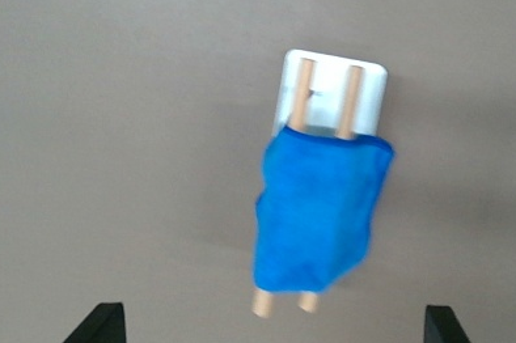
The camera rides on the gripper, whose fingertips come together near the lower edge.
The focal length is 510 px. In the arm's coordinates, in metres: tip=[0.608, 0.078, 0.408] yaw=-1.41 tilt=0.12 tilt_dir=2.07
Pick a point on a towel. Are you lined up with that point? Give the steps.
Towel: pixel (324, 181)
Where the gripper would land: (332, 172)
Error right in the image ~ -0.008 m
Error up in the image ~ -0.008 m
Image right, in the arm's axes = (cos(yaw), sin(yaw)) = (cos(-1.41), sin(-1.41)) = (0.160, -0.987)
Image up, in the arm's axes = (-sin(yaw), cos(yaw)) = (0.987, 0.160)
Move = error right * image right + error up * image up = -0.008 * (0.160, -0.987) + (-0.008) * (0.987, 0.160) = (-0.009, 0.007) m
New position = tip + move = (0.608, 0.078) + (-0.009, 0.007) = (0.599, 0.085) m
Distance to move = sqrt((-0.009)**2 + 0.007**2) = 0.011 m
Lined up (within 0.02 m)? 0.011 < 0.02, so yes
